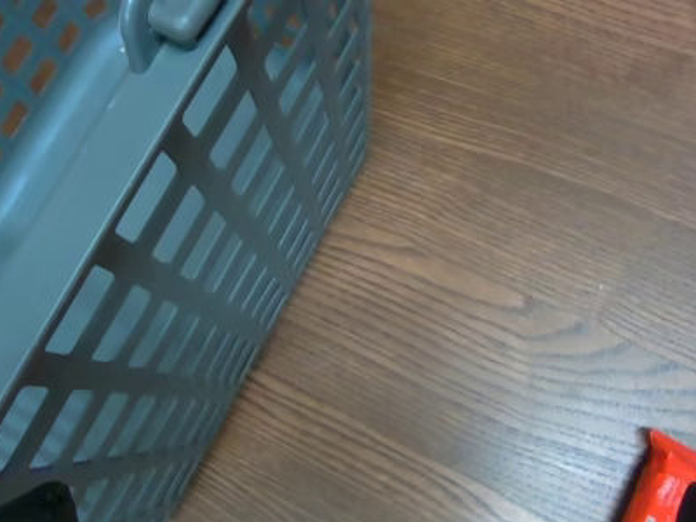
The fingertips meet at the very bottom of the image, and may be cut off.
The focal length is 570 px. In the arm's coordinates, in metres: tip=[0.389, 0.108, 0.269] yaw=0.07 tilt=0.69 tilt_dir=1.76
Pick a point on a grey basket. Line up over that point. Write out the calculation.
Grey basket: pixel (80, 176)
Where the gripper would land: (406, 465)
Error right in the picture ≈ -0.072 m
Error up in the picture ≈ 0.074 m
Picture right, in the arm's axes = (cos(yaw), sin(yaw)) = (cos(0.07), sin(0.07)) = (0.998, 0.070)
Picture up, in the arm's axes = (-sin(yaw), cos(yaw)) = (-0.070, 0.998)
Move = error right × picture right + error up × picture up = -0.072 × (0.998, 0.070) + 0.074 × (-0.070, 0.998) = (-0.077, 0.069) m
New position = tip + move = (0.389, 0.108) + (-0.077, 0.069) = (0.312, 0.177) m
Length of the move = √((-0.077)² + 0.069²) = 0.103 m
Already lined up (within 0.02 m)? 0.103 ≥ 0.02, so no
